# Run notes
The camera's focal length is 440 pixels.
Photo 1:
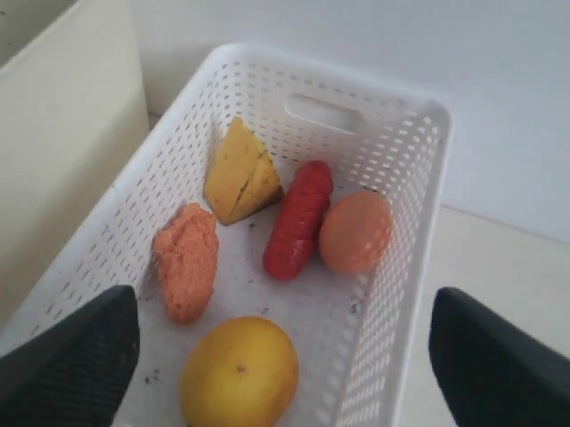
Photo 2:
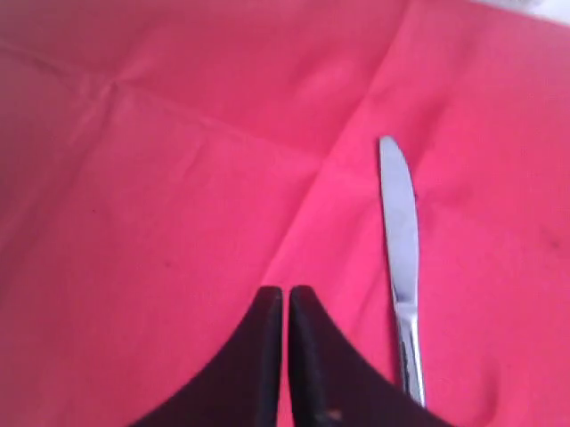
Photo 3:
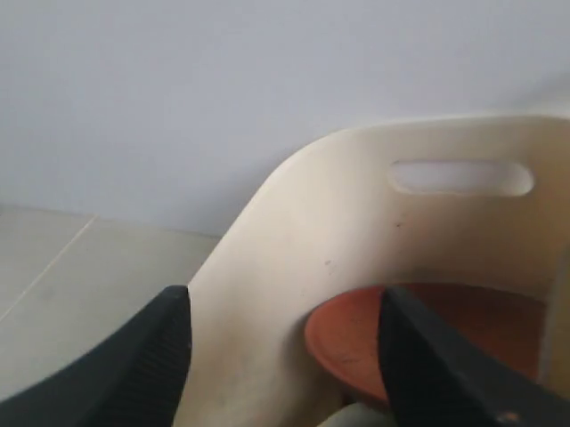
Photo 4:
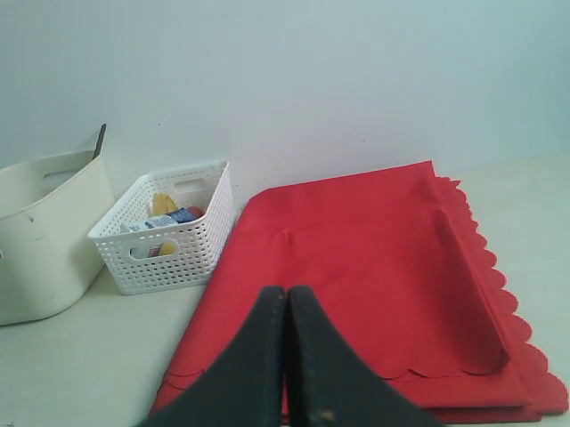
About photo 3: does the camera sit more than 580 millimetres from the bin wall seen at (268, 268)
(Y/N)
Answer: N.
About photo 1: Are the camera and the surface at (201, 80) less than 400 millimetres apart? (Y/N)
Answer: Y.
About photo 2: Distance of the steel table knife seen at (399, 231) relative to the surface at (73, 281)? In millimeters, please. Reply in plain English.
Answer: The direct distance between the surface at (73, 281) and the steel table knife seen at (399, 231) works out to 187 millimetres.
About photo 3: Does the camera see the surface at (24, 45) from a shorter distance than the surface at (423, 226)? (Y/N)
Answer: N.
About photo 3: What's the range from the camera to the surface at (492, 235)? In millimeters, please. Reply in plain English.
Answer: Measured from the camera, the surface at (492, 235) is 253 millimetres away.
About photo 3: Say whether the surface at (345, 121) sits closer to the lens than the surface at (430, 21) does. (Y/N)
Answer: N.
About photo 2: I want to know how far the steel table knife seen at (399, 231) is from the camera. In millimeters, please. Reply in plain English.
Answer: The steel table knife seen at (399, 231) is at a depth of 239 millimetres.
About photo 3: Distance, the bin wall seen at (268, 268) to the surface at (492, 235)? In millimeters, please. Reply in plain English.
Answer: Going straight from the bin wall seen at (268, 268) to the surface at (492, 235) covers 130 millimetres.
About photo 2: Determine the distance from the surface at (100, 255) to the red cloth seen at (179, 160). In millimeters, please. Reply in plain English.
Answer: In the real scene, the surface at (100, 255) and the red cloth seen at (179, 160) are separated by 72 millimetres, point to point.
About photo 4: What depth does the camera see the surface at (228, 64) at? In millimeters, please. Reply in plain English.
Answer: As far as I can tell, the surface at (228, 64) is 621 millimetres from the camera.
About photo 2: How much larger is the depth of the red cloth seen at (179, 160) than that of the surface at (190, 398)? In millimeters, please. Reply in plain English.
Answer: The depth offset of the red cloth seen at (179, 160) relative to the surface at (190, 398) is 206 millimetres.
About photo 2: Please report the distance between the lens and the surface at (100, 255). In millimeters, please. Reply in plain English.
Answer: Measured from the camera, the surface at (100, 255) is 259 millimetres away.
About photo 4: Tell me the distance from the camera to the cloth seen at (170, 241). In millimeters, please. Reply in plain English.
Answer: The camera sees the cloth seen at (170, 241) at a depth of 507 millimetres.
